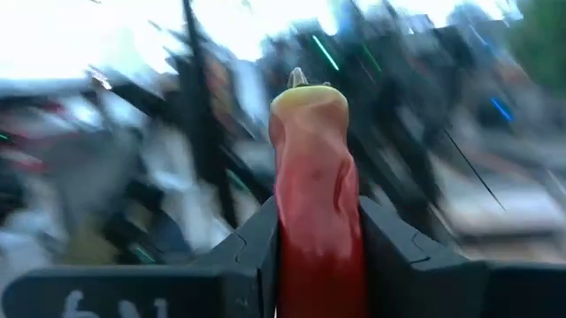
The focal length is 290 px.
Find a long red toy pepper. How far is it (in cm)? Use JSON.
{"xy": [323, 291], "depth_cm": 7.6}
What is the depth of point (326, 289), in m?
0.076
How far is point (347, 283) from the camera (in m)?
0.077
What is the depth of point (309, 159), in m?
0.091
